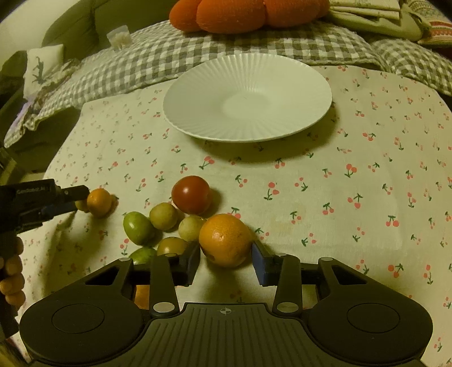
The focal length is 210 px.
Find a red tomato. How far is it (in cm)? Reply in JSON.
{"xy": [192, 197], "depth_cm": 18.5}
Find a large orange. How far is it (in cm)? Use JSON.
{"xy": [225, 240], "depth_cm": 15.0}
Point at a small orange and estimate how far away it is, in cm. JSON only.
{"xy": [99, 202], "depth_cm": 22.0}
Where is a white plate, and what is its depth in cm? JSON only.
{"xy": [197, 124], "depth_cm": 23.1}
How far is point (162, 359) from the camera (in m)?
0.04
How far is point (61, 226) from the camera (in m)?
0.24
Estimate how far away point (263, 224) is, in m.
0.18
